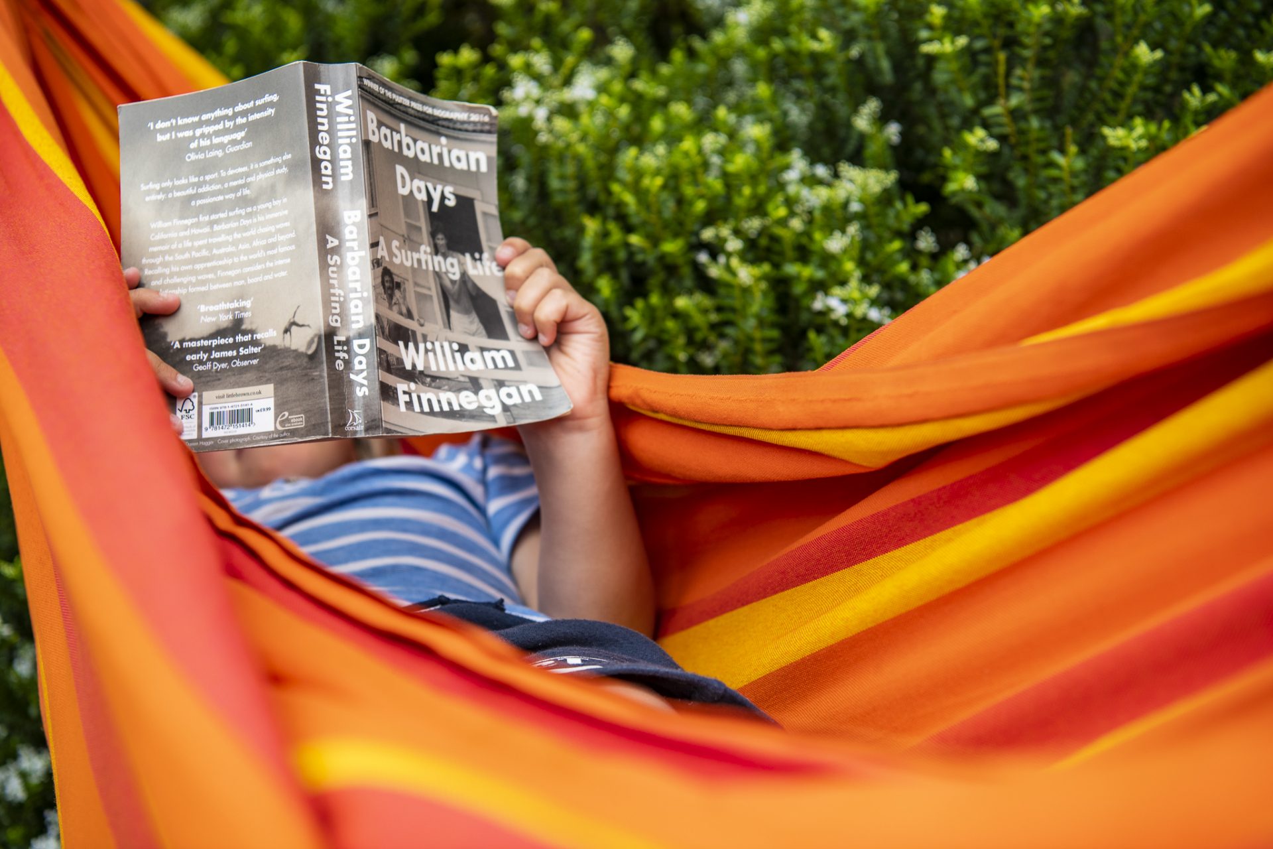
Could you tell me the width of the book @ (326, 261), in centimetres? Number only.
29.1
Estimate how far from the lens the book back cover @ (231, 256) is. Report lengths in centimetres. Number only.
68.2
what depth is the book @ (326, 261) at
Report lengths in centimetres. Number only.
67.6
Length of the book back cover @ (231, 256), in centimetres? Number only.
19.5
